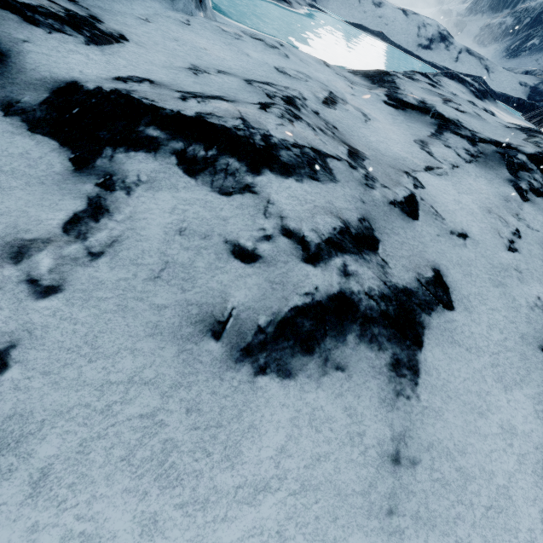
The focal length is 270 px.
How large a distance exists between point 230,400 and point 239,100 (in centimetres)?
383

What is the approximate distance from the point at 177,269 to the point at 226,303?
1.44 feet

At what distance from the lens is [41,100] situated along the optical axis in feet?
8.83

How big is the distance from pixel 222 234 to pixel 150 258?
1.99 ft

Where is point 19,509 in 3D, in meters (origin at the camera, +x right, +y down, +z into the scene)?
(-1.09, 1.02, 1.17)

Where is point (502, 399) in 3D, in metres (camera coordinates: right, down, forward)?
(2.19, 1.21, 2.58)

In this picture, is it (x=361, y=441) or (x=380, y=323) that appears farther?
(x=380, y=323)

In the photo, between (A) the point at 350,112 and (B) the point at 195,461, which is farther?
(A) the point at 350,112

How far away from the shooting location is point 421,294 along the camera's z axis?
117 inches

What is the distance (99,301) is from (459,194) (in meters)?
5.94

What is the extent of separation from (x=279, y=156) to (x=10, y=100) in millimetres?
2661

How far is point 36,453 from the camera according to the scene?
1.28m

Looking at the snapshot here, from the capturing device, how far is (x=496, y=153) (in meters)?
6.96

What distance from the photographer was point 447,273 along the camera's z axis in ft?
11.2

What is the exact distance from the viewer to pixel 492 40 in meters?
46.0

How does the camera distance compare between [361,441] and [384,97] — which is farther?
[384,97]

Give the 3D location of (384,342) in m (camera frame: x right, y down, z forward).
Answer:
(0.99, 0.62, 2.41)

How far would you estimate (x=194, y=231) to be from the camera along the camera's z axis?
7.42 feet

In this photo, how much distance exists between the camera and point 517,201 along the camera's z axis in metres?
5.87

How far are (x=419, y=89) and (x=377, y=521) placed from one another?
38.8ft

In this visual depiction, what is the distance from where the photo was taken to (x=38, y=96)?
2.72 m

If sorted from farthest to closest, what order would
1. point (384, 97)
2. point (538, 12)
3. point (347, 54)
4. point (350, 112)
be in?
point (538, 12)
point (347, 54)
point (384, 97)
point (350, 112)

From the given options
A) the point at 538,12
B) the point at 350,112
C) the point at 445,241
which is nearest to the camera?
the point at 445,241
